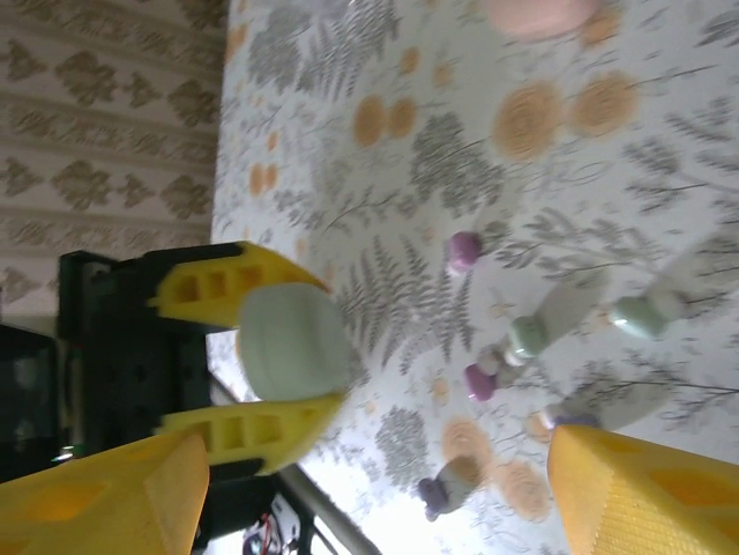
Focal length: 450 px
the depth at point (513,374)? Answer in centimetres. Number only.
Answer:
24.9
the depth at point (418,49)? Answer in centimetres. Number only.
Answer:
31.2
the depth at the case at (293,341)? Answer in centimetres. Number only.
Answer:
15.2
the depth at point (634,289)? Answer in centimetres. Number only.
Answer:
19.9
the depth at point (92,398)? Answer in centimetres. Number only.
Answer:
15.8
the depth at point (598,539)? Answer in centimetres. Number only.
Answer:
7.5
